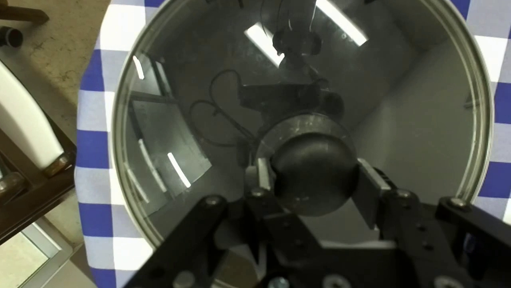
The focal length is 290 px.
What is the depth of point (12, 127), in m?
0.597
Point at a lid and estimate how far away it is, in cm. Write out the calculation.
Position in the image: (242, 64)
Endpoints: (113, 130), (485, 75)
Span in pixels = sqrt((485 - 113)**2 + (130 - 75)**2) = 376 px
Physical span ~ 24.9 cm
Depth = focal length * physical span / span in pixels = 290 * 24.9 / 376 = 19.2 cm
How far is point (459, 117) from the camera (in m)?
0.193
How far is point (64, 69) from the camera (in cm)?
97.6
